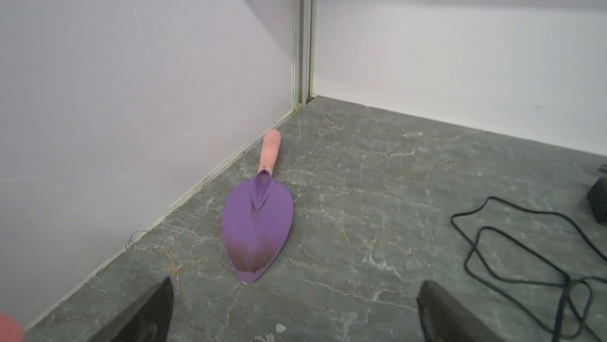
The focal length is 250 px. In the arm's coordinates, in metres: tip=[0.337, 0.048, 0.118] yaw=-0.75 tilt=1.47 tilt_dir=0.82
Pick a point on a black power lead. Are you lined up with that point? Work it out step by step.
Black power lead: pixel (569, 283)
Where the gripper would land if lowered straight down: below the picture
Offset right in the picture ≈ 0.233 m
Offset up in the picture ≈ 0.067 m
Picture right, in the arm's axes = (cos(yaw), sin(yaw)) = (cos(-0.75), sin(-0.75)) = (0.732, -0.682)
Picture up, in the arm's axes = (-sin(yaw), cos(yaw)) = (0.682, 0.732)
Move = offset right * picture right + offset up * picture up = 0.233 * (0.732, -0.682) + 0.067 * (0.682, 0.732) = (0.216, -0.110) m
New position = tip + move = (0.337, 0.048) + (0.216, -0.110) = (0.553, -0.062) m
Distance to move = sqrt(0.216^2 + (-0.110)^2) = 0.242 m
Lined up (within 0.02 m)? 0.242 >= 0.02, so no
